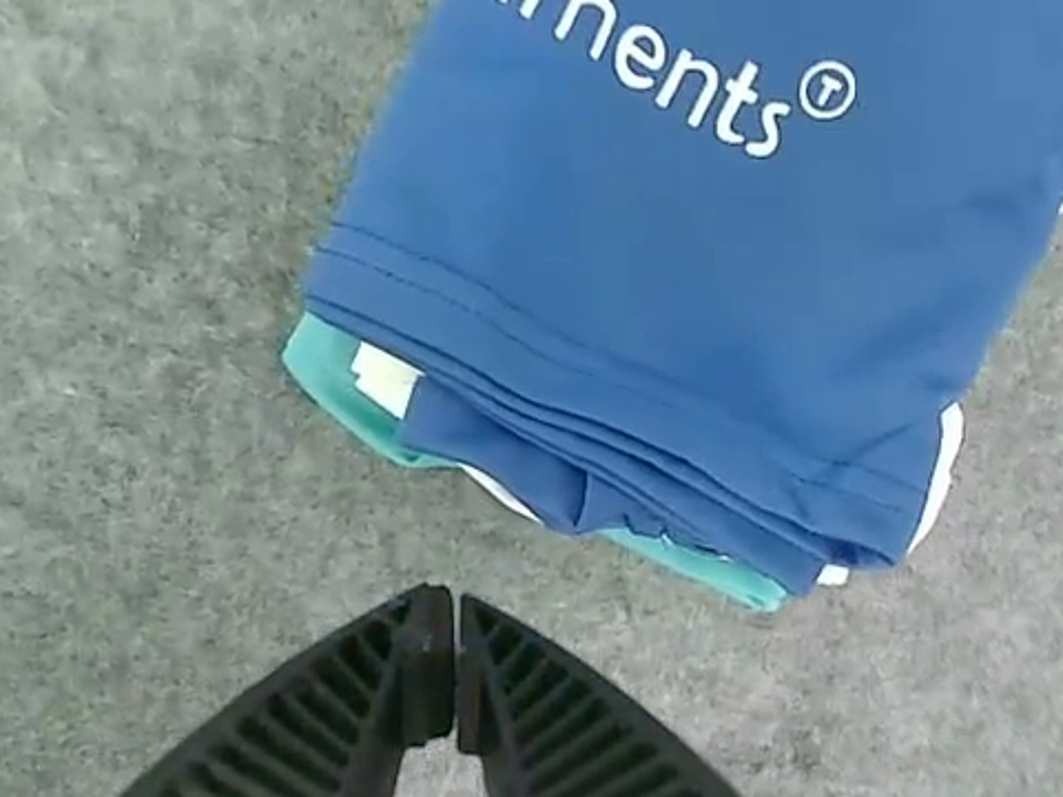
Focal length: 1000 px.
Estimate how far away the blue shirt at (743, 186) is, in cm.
22.2
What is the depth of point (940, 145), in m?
0.228
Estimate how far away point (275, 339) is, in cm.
25.8
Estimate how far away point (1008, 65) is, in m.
0.227
